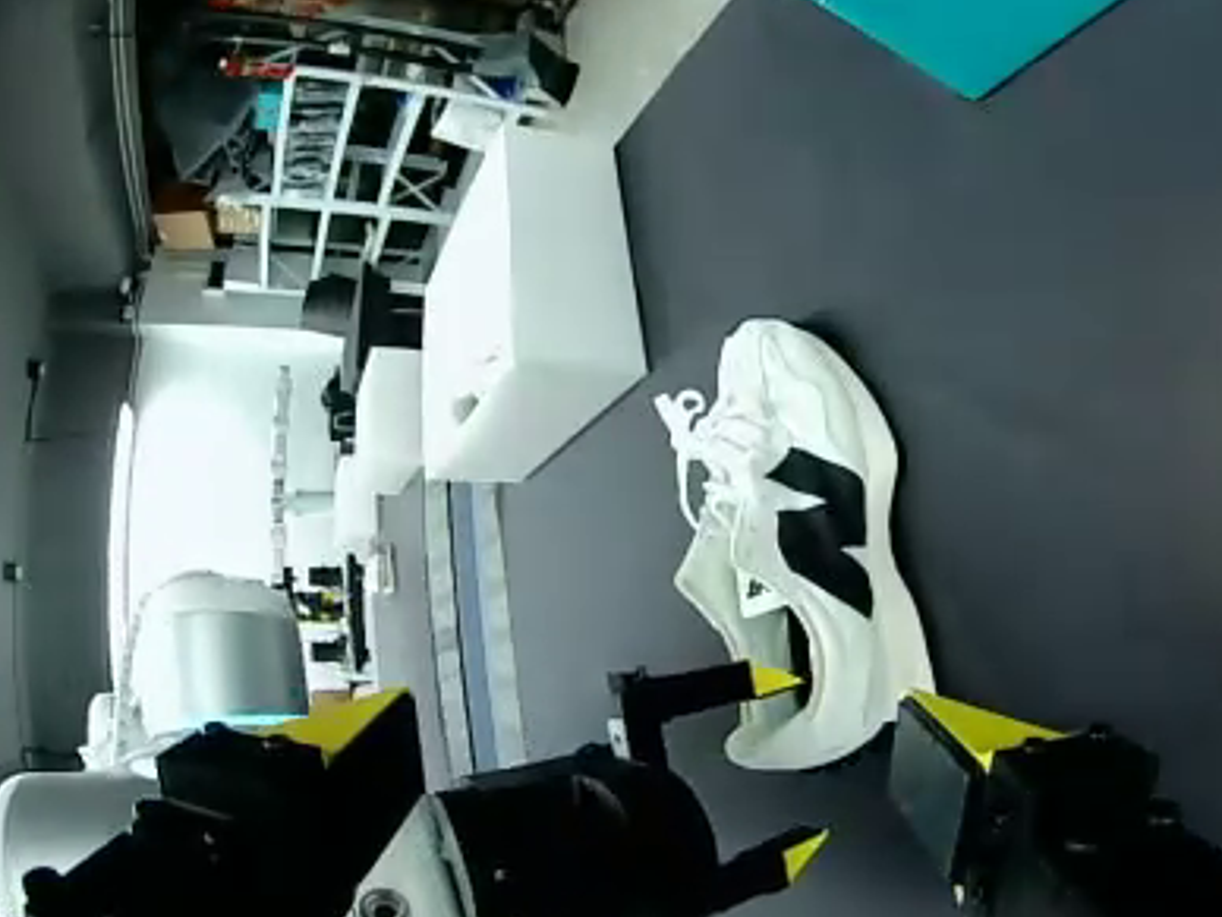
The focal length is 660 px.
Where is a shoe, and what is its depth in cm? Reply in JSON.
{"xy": [795, 455], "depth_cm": 38.5}
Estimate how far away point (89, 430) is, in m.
3.514
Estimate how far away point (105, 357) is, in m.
3.680
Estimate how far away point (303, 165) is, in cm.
324.2
